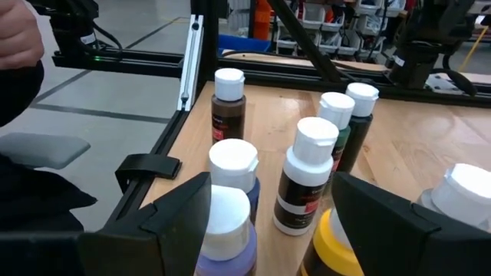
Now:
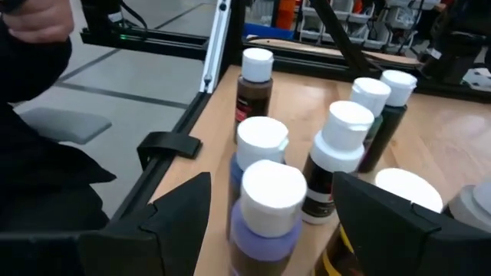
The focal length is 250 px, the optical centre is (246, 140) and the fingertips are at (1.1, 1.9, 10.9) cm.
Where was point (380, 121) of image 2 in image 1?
[348, 131]
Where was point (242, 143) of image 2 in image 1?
[214, 167]
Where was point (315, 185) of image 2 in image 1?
[290, 198]
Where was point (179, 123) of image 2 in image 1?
[157, 144]
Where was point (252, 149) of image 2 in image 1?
[223, 171]
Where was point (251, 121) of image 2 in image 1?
[221, 145]
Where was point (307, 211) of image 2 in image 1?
[285, 223]
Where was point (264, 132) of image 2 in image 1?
[234, 154]
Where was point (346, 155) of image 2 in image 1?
[316, 168]
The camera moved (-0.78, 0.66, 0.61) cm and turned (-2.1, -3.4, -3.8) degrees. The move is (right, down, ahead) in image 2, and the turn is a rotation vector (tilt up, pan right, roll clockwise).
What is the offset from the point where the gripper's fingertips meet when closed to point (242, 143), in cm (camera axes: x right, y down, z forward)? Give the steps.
Same point in image 1: (214, 167)
Lens distortion: small
Corrected for the turn = (214, 167) rotated by (2.1, 3.4, 3.8) degrees = (228, 156)
Shift in x = 228 - 242 = -14 px
Pixels from centre = 228 - 246 = -18 px
Depth = (focal length * move right - pixels from centre * move ahead) / shift = (250 * (-0.78) - (-18) * 0.61) / (-14) = (-195 - (-10.98)) / (-14) = -184.02 / (-14) = 13.1 cm
Right of the camera = (x - centre x) * depth / focal length = (242 - 246) * 13.1 / 250 = -0.2 cm
Down from the camera = (y - centre y) * depth / focal length = (143 - 140) * 13.1 / 250 = 0.2 cm
From the fingertips = (right, down, depth) - fingertips = (-0.2, 0.2, 13.1) - (1.1, 1.9, 10.9) = (-1.3, -1.7, 2.2) cm
If I closed now, would that point be between the fingertips? no
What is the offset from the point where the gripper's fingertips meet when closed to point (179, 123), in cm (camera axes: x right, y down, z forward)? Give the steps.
Same point in image 1: (157, 144)
Lens distortion: small
Corrected for the turn = (157, 144) rotated by (2.1, 3.4, 3.8) degrees = (174, 130)
Shift in y = 130 - 123 = 7 px, too small to triangulate
Estimated depth: about 29.3 cm
Right of the camera = (x - centre x) * depth / focal length = (179 - 246) * 29.3 / 250 = -7.9 cm
Down from the camera = (y - centre y) * depth / focal length = (123 - 140) * 29.3 / 250 = -2.0 cm
From the fingertips = (right, down, depth) - fingertips = (-7.9, -2.0, 29.3) - (1.1, 1.9, 10.9) = (-9.0, -3.9, 18.4) cm
If I closed now, would that point be between the fingertips? no
